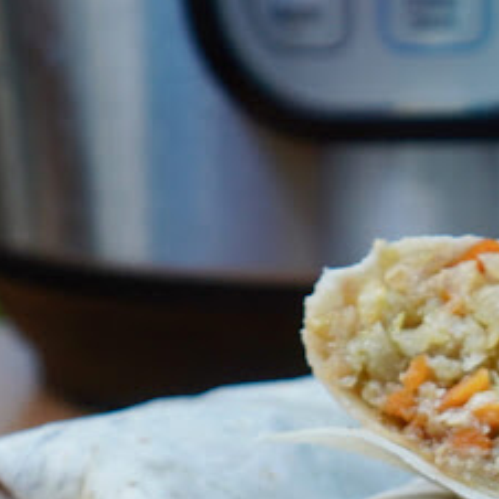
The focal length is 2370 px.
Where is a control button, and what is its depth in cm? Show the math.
Pixel: (433, 7)
Opposite edges: (383, 7), (486, 5)
Size in the image = √((486 - 383)² + (7 - 5)²) = 103 px
True size ≈ 2.0 cm
Depth = focal length × true size / size in the image = 2370 × 2.0 / 103 = 46.0 cm
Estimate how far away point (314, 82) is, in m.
0.47
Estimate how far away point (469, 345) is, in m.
0.36
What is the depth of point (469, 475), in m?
0.35
